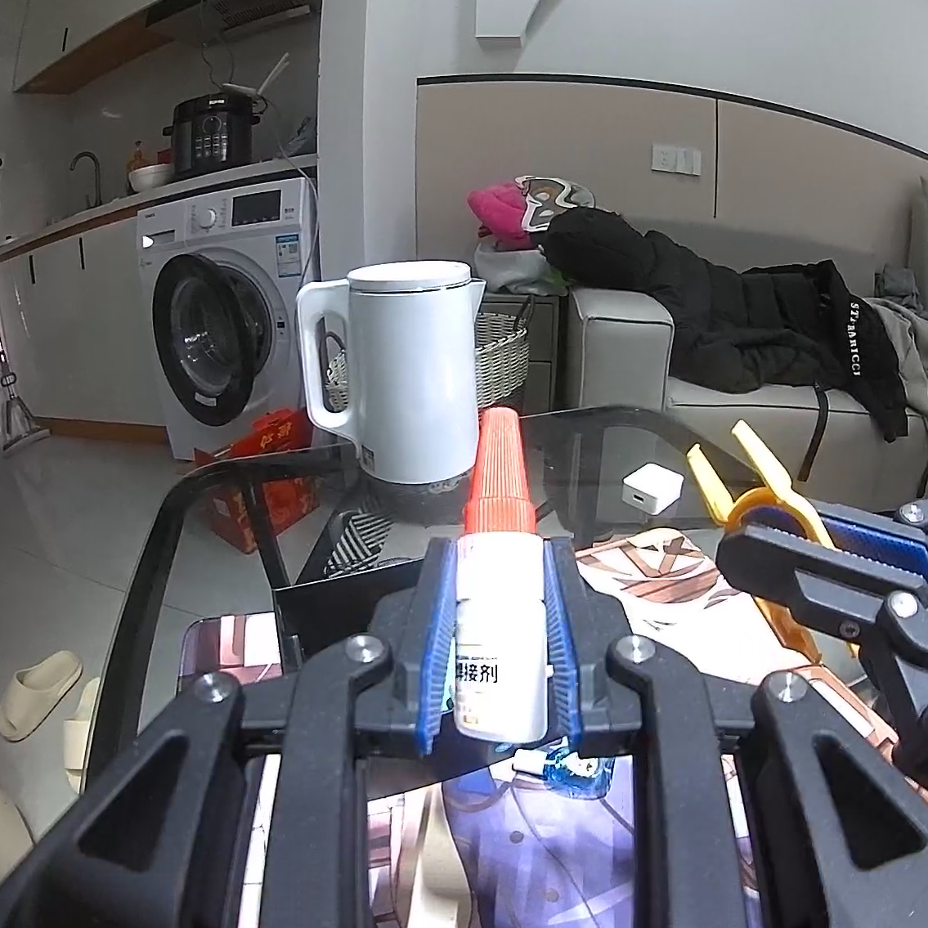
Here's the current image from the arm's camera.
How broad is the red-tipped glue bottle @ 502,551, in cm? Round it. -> 2 centimetres
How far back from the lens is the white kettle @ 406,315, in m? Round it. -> 0.47 metres
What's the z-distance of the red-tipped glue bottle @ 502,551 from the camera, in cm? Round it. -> 11 centimetres
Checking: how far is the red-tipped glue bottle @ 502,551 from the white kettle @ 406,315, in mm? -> 395 millimetres
